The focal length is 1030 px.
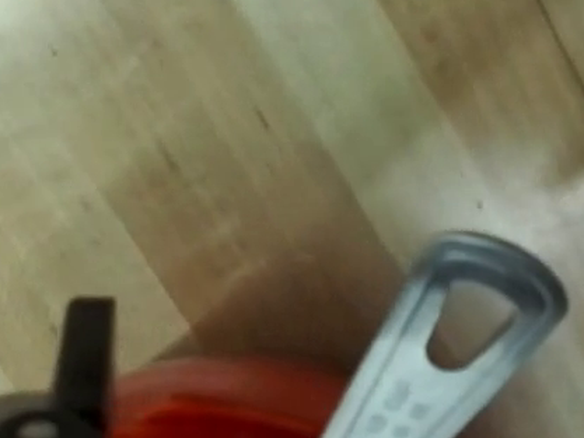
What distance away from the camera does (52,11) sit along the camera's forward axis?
0.24 m

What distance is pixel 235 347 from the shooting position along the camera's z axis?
256 millimetres

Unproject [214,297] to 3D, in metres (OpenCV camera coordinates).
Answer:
(-0.019, 0.019, 0.253)

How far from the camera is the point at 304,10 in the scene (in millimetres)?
229

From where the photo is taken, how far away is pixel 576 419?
248 mm

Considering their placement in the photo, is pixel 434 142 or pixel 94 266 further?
pixel 94 266

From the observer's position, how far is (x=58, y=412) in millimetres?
117

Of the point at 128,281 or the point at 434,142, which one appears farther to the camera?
the point at 128,281

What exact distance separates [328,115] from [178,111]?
0.115 feet

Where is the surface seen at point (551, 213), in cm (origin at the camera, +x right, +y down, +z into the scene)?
(5.7, -0.1, 23.4)

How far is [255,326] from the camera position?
0.25m

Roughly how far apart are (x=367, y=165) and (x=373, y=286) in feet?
0.10

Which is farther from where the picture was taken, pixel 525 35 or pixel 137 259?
pixel 137 259

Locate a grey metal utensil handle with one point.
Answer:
(381, 431)

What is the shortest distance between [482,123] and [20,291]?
0.402 ft

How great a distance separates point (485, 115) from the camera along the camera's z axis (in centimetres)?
23.0

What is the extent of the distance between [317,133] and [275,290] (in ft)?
0.13

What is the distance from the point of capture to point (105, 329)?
0.473 ft
